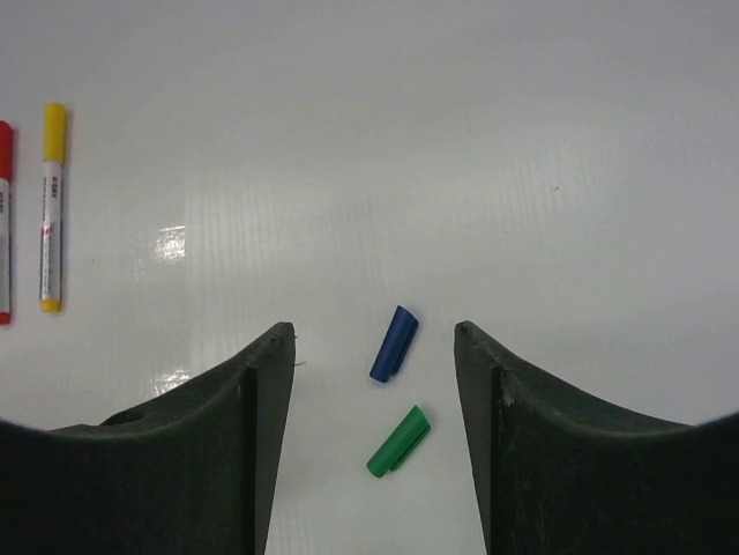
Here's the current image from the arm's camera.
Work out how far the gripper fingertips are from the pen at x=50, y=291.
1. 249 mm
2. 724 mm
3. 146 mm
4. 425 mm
1
